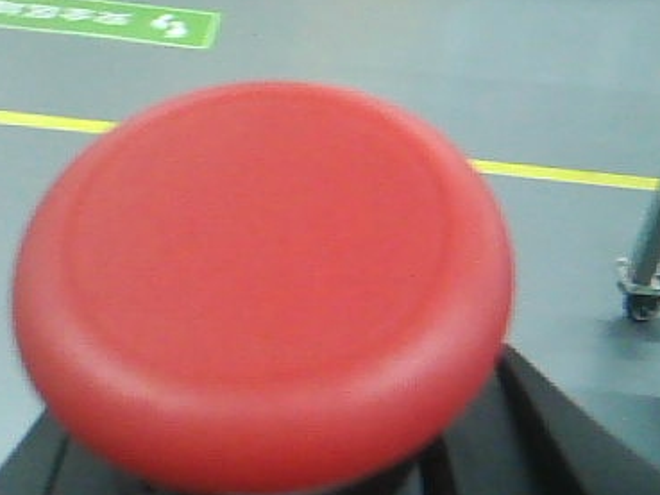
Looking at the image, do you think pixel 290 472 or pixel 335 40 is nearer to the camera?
pixel 290 472

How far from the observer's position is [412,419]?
2.79 inches

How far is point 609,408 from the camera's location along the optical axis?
1.539m

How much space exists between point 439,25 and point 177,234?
2839 millimetres

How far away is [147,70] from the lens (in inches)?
92.52

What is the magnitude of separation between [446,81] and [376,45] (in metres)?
0.279

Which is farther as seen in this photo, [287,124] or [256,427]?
[287,124]

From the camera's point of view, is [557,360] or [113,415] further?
[557,360]

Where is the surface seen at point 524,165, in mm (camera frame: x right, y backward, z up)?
(468, -2147, 199)

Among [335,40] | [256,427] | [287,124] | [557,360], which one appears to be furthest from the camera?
[335,40]

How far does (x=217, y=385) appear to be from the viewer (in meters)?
0.069

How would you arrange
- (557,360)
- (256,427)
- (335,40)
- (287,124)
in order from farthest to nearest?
(335,40) → (557,360) → (287,124) → (256,427)

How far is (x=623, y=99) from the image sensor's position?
2.505 meters

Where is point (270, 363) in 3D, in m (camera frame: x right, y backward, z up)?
(-0.005, -0.071, -0.009)

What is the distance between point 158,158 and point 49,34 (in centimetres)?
259.1

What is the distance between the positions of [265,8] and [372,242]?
9.241 ft

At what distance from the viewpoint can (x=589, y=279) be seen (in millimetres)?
1816

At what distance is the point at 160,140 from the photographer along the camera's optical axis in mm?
88

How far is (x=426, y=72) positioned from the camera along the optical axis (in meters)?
2.522

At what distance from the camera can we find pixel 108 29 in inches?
100.27

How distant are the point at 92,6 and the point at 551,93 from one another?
1.406 m

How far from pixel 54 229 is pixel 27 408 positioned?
1397 millimetres

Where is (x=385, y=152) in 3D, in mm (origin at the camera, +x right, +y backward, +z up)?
(5, -86, 9)
